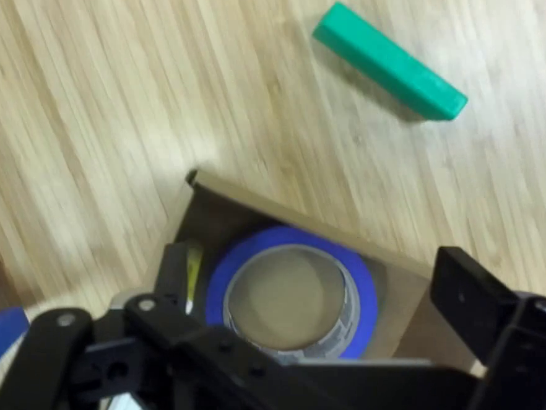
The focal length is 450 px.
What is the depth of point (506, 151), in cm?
28.2
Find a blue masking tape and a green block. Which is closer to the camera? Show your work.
Blue masking tape: pixel (279, 236), depth ~ 26.6 cm
Green block: pixel (345, 31), depth ~ 23.8 cm
Compare the depths: 23.8 < 26.6
Answer: green block
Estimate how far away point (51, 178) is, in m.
0.283
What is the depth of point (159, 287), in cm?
12.7
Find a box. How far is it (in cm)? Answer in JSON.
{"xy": [221, 213], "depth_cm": 28.7}
